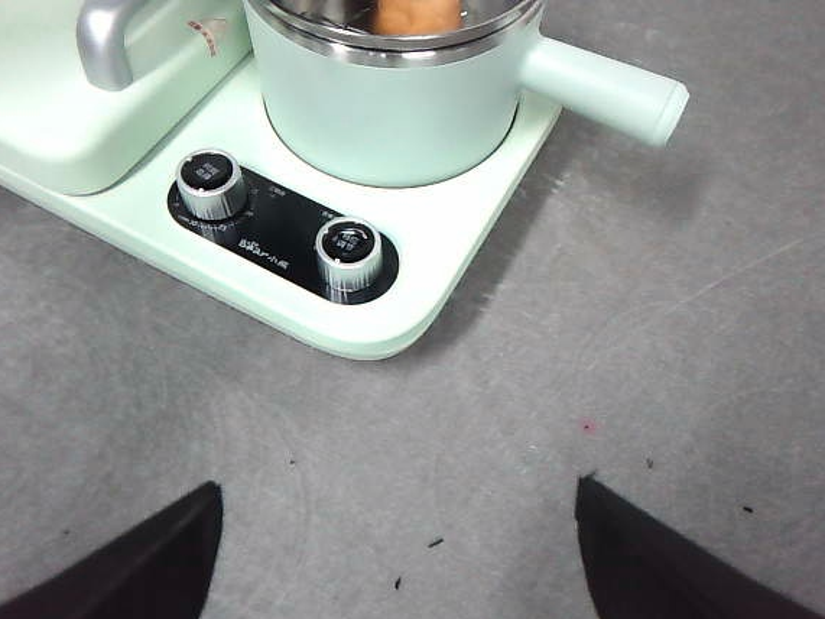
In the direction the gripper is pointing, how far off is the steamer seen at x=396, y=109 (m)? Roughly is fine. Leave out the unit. 0.23
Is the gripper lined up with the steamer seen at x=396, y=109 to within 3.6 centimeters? No.
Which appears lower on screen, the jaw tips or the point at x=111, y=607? The point at x=111, y=607.
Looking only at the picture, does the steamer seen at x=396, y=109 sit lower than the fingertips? No.
